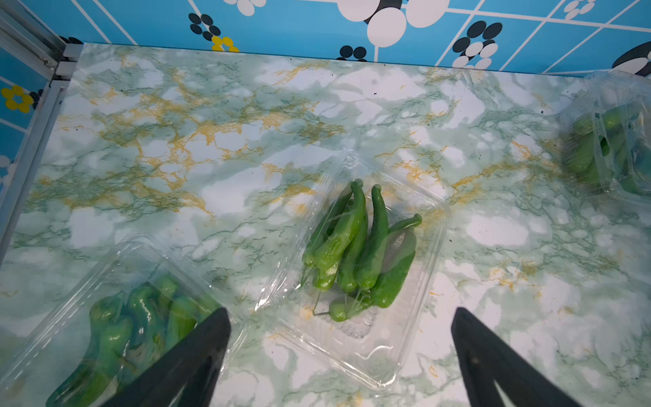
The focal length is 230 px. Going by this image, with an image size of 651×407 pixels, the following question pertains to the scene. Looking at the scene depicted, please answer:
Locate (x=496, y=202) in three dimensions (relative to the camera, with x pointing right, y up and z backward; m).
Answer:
(0.217, -0.015, -0.308)

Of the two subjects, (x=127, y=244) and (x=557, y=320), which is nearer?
(x=127, y=244)

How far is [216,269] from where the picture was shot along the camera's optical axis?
25.1cm

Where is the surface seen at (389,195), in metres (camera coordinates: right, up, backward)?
(0.069, -0.005, -0.296)

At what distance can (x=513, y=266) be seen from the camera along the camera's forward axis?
0.938ft

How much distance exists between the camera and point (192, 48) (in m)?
0.337

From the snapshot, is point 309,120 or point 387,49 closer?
point 309,120

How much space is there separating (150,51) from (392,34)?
34.4cm

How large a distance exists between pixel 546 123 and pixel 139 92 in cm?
58.9

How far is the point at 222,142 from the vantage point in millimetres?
291

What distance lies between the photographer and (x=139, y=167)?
0.889 ft

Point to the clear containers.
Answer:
(387, 370)

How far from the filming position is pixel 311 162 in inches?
11.71

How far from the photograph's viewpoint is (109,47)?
31.0 cm

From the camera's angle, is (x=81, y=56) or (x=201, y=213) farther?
(x=81, y=56)

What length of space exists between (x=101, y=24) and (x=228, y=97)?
19.0 cm

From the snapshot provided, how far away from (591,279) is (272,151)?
1.437 ft

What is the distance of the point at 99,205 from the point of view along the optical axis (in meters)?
0.254
